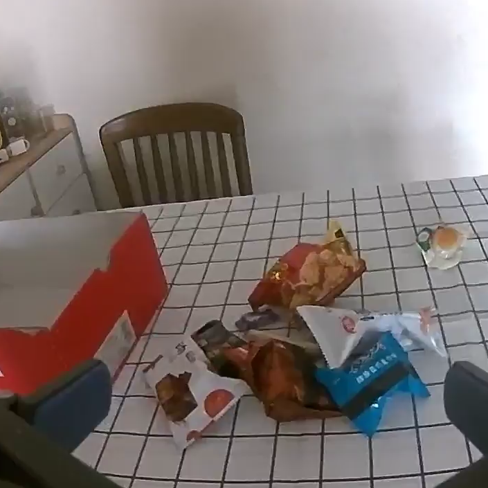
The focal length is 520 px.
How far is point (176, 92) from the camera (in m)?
1.325
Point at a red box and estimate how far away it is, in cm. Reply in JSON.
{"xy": [27, 299], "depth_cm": 61.9}
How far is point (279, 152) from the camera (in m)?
1.399
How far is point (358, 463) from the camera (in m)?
0.358
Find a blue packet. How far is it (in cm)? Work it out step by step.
Location: (361, 386)
Endpoints: (338, 406), (408, 358)
Apparent span = sqrt((408 - 338)^2 + (406 - 358)^2) = 85 px
Actual span ≈ 6.6 cm
Distance from the camera = focal length * actual span / apparent span = 520 * 6.6 / 85 = 40.4 cm
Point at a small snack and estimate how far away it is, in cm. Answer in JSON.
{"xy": [192, 396], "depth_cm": 40.2}
